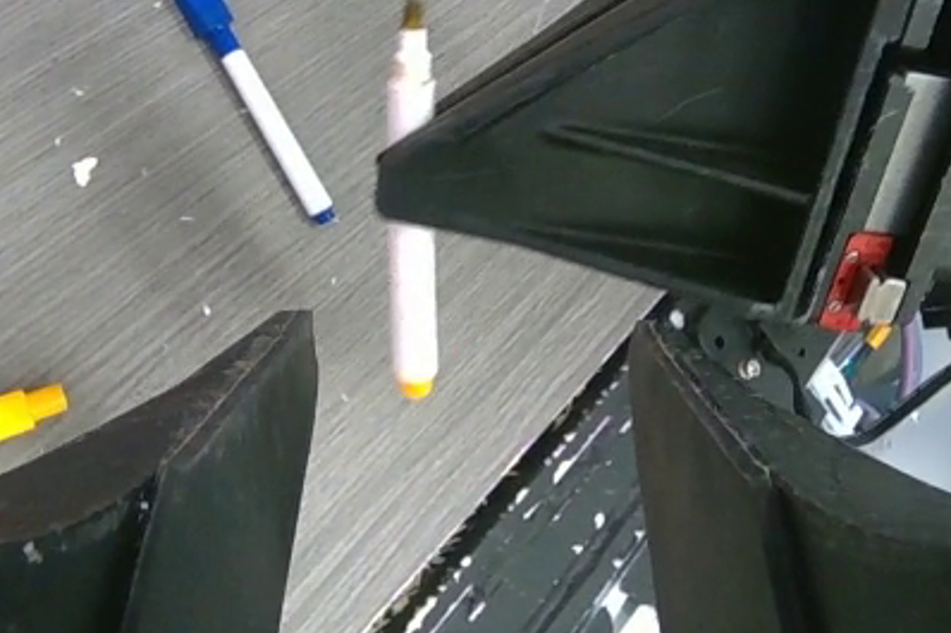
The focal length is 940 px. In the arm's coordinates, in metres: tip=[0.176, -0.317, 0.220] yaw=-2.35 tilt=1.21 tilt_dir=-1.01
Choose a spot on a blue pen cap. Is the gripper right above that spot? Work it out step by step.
Blue pen cap: pixel (204, 8)
Where the gripper would land: (159, 408)
Gap right in the image: about -0.001 m
Gap up in the image: about 0.141 m
Image right, in the arm's axes = (cos(yaw), sin(yaw)) = (cos(-2.35), sin(-2.35)) = (-0.703, -0.711)
Image up, in the arm's axes = (-sin(yaw), cos(yaw)) = (0.711, -0.703)
Move = gap right * image right + gap up * image up = -0.001 * (-0.703, -0.711) + 0.141 * (0.711, -0.703) = (0.101, -0.098) m
New position = tip + move = (0.176, -0.317) + (0.101, -0.098) = (0.277, -0.415) m
Length of the move = sqrt(0.101^2 + (-0.098)^2) = 0.141 m
Lined up (within 0.02 m)? 0.141 >= 0.02, so no
